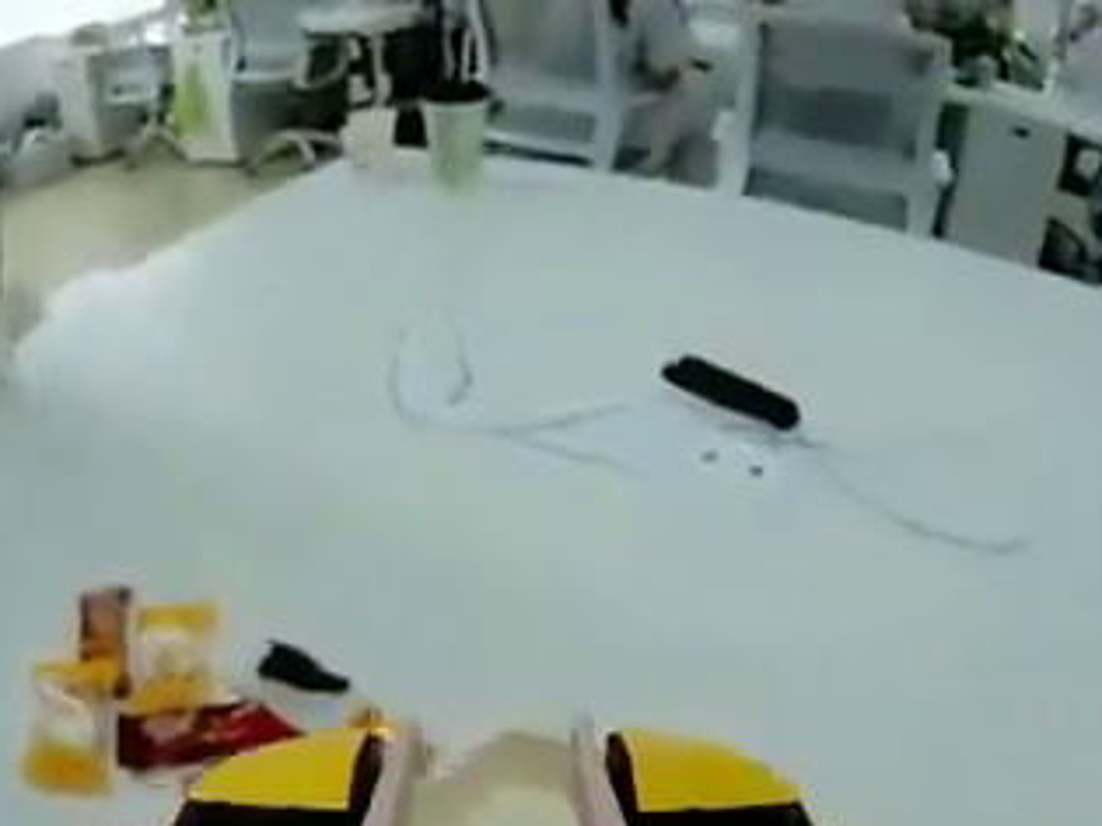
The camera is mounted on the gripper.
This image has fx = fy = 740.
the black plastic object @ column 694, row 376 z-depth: 569 millimetres
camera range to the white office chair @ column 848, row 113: 1399 millimetres
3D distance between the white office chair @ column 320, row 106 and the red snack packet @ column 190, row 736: 3914 millimetres
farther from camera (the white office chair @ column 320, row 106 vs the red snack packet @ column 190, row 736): The white office chair
